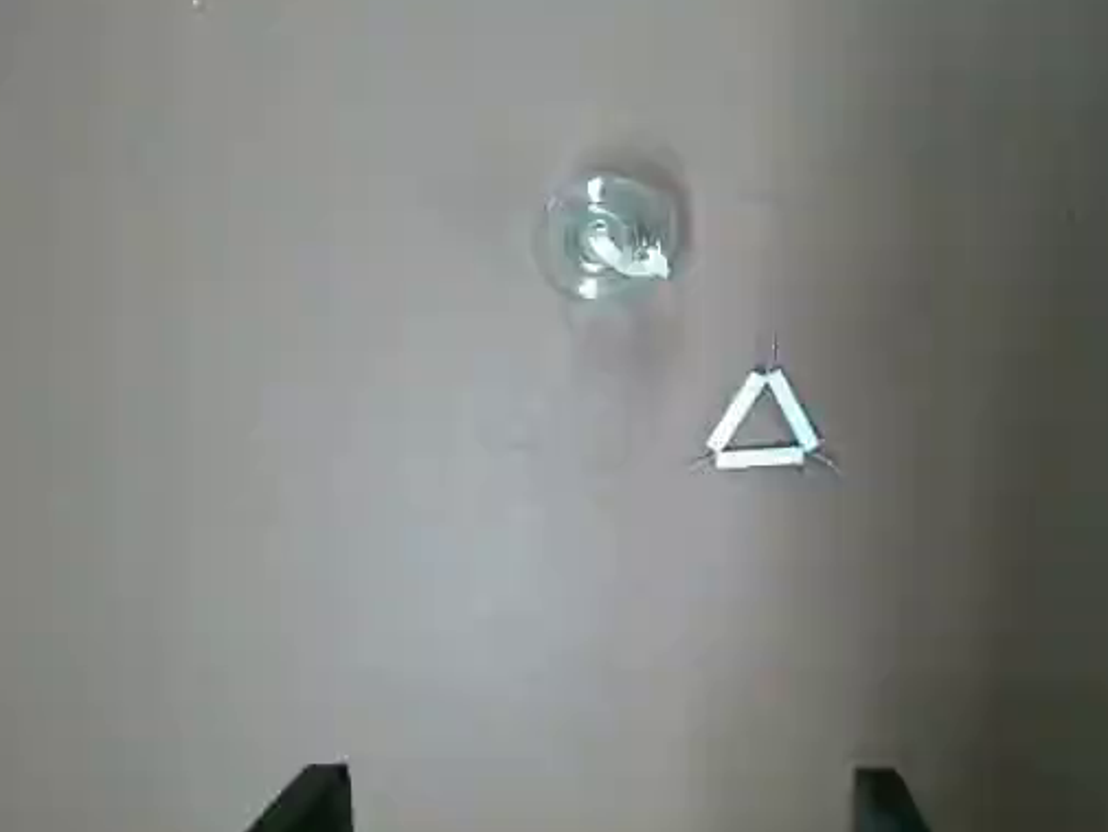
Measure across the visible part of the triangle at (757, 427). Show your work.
Physical span ≈ 6.3 cm
Opposite edges: (712, 452), (799, 405)
Span in the image = √((799 - 712)² + (452 - 405)²) = 99 px
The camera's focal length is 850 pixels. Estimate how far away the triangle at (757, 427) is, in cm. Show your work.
Distance = focal length · physical span / span in the image = 850 · 6.3 / 99 = 54.1 cm
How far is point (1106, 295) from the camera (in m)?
0.525
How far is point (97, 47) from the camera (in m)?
0.507
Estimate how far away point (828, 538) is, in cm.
56.6
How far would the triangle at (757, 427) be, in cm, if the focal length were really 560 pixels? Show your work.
Distance = focal length · physical span / span in the image = 560 · 6.3 / 99 = 35.6 cm
